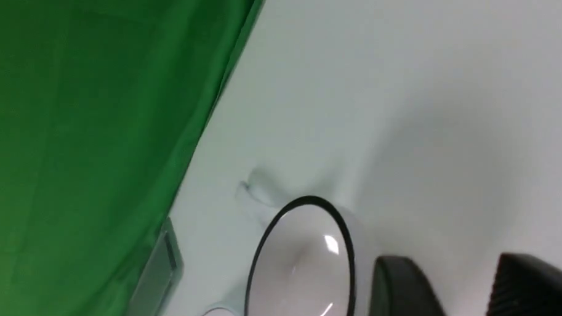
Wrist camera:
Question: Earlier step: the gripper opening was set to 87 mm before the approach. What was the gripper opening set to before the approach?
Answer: 87 mm

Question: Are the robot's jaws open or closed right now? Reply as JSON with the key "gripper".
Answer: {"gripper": "open"}

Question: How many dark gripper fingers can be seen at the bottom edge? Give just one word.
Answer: Two

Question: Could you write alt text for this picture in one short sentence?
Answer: A white dish with a black rim sits on a white surface beside a green cloth.

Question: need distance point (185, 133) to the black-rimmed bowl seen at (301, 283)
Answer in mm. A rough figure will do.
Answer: 345 millimeters

